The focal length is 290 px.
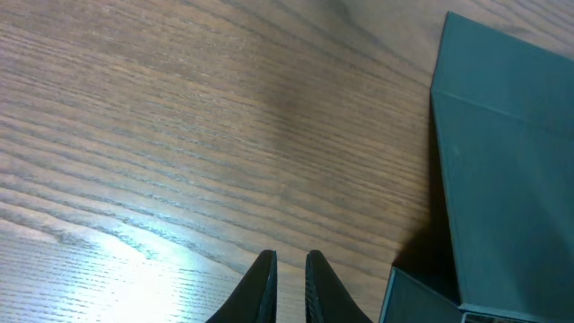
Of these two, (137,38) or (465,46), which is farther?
(465,46)

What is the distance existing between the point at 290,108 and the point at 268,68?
37 millimetres

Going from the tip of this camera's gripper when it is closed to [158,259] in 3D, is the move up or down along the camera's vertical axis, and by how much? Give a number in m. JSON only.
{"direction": "down", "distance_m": 0.041}

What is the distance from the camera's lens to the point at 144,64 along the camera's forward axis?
22.0 cm

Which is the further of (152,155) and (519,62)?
(519,62)

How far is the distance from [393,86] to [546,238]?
174 millimetres

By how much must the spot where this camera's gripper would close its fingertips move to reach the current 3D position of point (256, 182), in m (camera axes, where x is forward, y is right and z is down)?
(0.142, -0.026, -0.017)

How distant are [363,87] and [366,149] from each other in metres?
0.054

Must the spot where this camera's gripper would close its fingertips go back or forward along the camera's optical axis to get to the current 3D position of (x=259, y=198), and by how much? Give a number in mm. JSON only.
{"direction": "forward", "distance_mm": 143}

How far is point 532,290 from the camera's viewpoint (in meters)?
0.205

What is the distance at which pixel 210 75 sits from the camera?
0.754ft

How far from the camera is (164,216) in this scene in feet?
0.735

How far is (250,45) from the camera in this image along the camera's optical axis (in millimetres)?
236

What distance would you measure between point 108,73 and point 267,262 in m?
0.208

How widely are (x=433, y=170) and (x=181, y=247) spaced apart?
23.0 cm

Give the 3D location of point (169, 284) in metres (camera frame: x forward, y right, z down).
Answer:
(0.225, -0.094, 0.095)

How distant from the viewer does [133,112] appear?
0.718 ft

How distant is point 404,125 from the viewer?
264 mm

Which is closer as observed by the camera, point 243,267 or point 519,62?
point 243,267

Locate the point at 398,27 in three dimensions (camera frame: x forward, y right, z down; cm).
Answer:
(26.1, 9.8, -12.2)

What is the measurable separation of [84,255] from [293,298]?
0.165 m

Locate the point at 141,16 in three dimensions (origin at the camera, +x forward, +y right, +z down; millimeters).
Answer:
(219, -113, -111)

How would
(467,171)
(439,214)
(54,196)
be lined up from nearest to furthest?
(54,196) → (467,171) → (439,214)

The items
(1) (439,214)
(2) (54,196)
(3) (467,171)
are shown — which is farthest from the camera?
(1) (439,214)

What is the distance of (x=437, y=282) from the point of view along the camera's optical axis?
234mm

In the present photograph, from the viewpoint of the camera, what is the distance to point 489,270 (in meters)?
0.201

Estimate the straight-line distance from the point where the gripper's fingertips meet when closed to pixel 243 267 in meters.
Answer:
0.155
